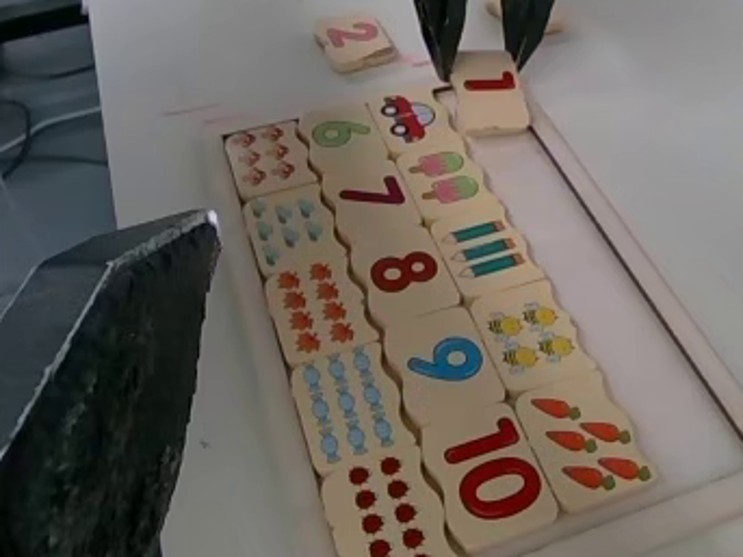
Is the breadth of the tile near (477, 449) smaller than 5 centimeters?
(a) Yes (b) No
a
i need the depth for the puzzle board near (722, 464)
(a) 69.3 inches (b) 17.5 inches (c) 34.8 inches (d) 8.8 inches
d
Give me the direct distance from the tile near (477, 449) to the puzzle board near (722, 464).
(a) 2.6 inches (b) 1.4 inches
a
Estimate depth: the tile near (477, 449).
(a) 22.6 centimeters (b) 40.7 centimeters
a
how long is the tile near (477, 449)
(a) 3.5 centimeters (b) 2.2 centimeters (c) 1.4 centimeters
a
